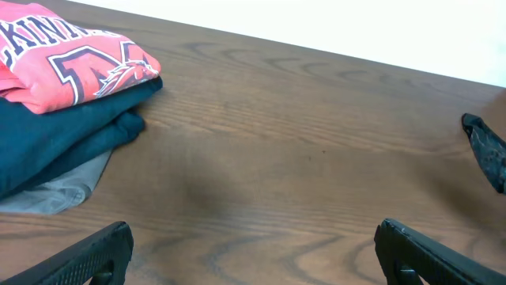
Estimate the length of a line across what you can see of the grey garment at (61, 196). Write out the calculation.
Physical size ≈ 4.0 cm
Opposite edges: (54, 179), (67, 208)
Size in the image = √((67 - 54)² + (208 - 179)²) = 32 px
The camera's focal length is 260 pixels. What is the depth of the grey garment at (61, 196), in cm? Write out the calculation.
Distance = focal length · physical size / size in the image = 260 · 4.0 / 32 = 32.5 cm
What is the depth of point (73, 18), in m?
0.561
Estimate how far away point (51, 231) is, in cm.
31.1
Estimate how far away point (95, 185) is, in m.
0.352
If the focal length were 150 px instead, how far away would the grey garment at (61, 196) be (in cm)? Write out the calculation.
Distance = focal length · physical size / size in the image = 150 · 4.0 / 32 = 18.8 cm
